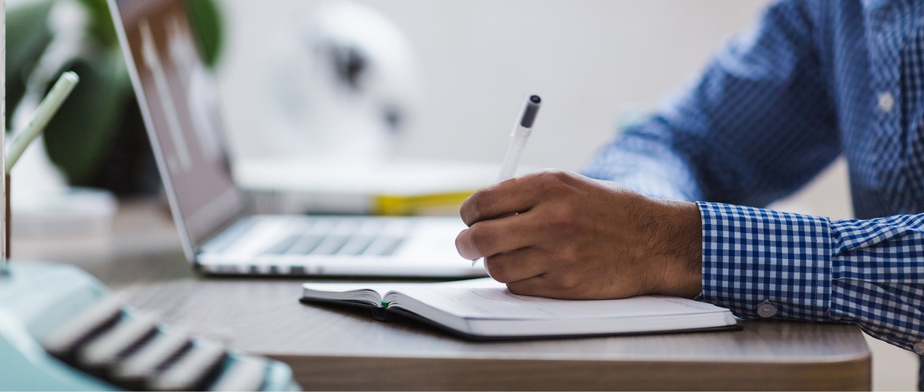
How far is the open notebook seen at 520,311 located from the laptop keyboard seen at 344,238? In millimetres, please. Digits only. 325
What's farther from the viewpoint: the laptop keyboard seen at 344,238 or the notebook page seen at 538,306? laptop keyboard
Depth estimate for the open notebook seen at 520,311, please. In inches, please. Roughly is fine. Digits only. 20
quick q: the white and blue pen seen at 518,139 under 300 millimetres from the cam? No.
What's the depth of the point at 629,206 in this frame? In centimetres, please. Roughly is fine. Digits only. 59
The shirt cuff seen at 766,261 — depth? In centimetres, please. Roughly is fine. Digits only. 58
